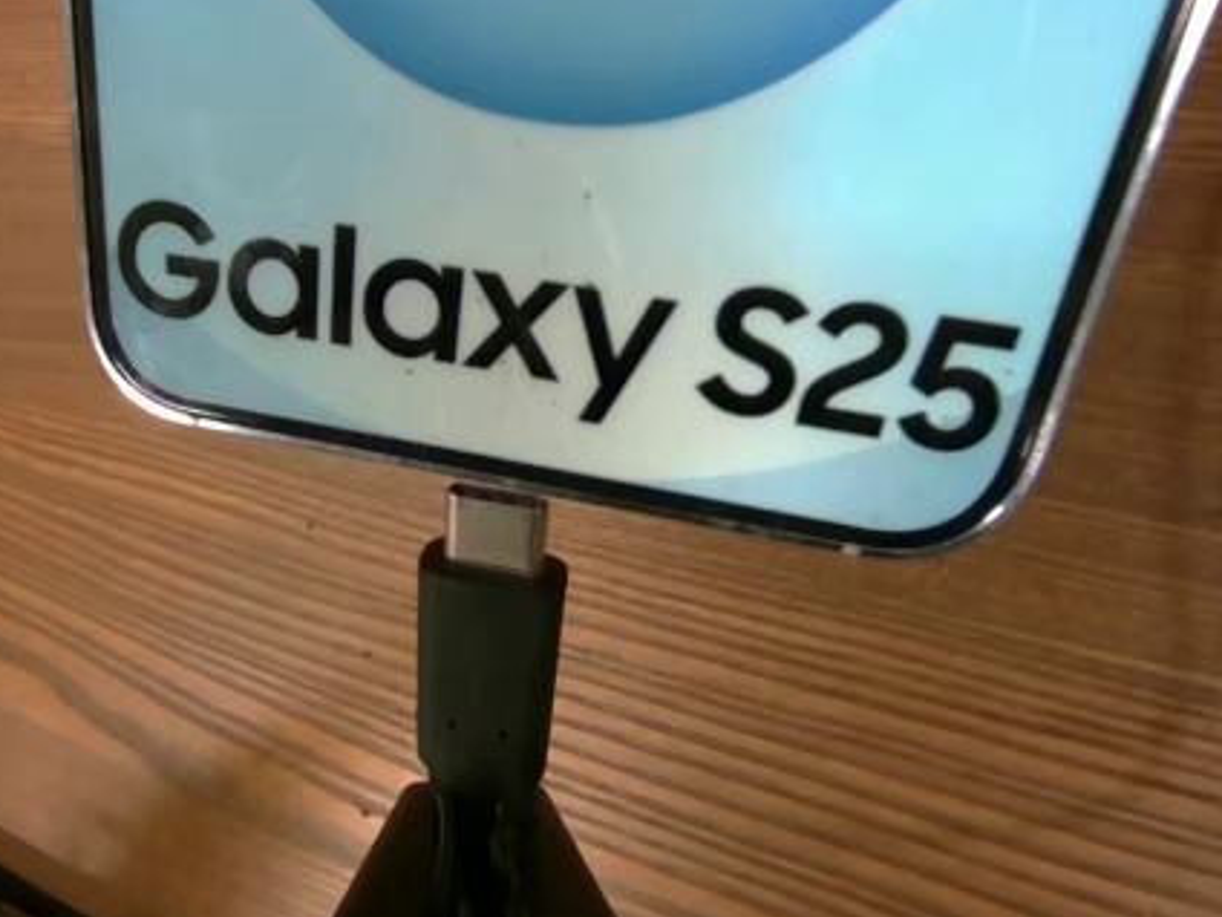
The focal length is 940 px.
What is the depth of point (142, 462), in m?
0.395
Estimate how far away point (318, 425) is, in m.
0.072
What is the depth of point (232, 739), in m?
0.383
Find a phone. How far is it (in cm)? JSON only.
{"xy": [623, 237], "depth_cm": 6.2}
